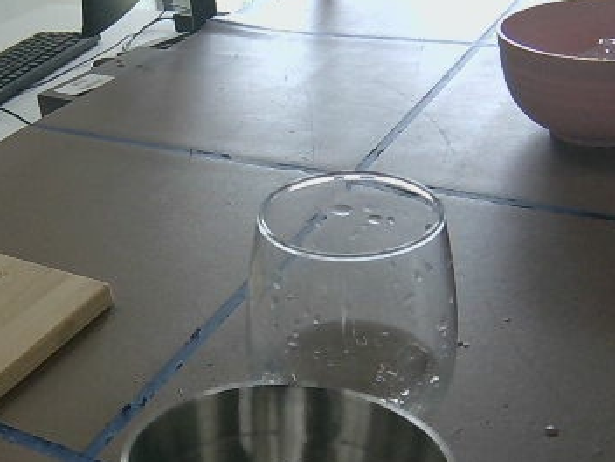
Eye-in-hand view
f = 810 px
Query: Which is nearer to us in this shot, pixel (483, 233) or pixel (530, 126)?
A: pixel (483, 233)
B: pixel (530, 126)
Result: A
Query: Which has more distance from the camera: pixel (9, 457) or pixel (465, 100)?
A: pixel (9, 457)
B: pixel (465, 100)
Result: B
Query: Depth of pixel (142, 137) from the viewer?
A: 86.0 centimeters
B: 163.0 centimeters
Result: A
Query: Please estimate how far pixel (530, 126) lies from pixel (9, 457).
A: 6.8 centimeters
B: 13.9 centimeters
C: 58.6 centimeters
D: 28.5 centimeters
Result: C
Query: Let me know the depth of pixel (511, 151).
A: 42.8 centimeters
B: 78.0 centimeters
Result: B
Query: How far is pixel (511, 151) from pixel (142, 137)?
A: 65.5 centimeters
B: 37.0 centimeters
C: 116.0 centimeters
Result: B
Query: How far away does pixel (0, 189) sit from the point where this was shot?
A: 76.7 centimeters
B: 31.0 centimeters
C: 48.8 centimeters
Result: A
